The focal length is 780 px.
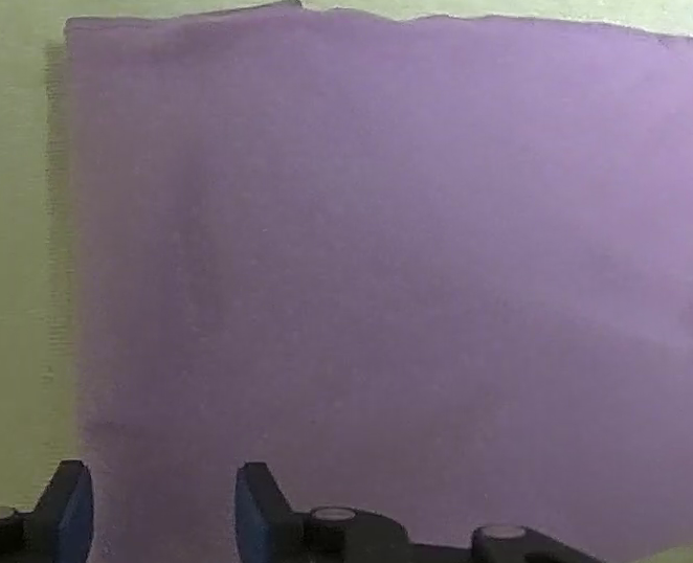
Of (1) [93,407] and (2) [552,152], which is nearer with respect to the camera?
(1) [93,407]

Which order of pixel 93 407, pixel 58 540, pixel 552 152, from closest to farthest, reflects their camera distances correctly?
pixel 58 540, pixel 93 407, pixel 552 152

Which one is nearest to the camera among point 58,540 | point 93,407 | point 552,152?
point 58,540

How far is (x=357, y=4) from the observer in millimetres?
241

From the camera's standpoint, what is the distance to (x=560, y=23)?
25.7 cm

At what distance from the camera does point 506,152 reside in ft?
0.750

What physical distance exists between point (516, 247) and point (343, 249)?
0.052 m

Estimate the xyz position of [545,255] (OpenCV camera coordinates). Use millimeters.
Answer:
(59, -7, 224)

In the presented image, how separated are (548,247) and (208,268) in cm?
9.9

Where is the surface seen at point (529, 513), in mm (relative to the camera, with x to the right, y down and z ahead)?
(53, 64, 208)

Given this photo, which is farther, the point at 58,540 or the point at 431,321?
the point at 431,321

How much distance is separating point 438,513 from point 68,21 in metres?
0.181

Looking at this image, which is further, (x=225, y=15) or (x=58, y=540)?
(x=225, y=15)

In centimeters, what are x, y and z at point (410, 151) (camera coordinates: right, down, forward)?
(1.9, -3.7, 22.1)

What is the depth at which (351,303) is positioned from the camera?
0.679 feet

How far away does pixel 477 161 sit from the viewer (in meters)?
0.225

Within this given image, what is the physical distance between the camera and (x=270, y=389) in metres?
0.199

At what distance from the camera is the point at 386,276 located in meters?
0.210

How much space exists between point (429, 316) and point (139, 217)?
0.273ft

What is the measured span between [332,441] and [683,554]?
0.406 ft

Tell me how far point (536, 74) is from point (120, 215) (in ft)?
0.454

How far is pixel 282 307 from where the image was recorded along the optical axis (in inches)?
8.00

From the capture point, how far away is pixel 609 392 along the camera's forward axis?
0.221 m
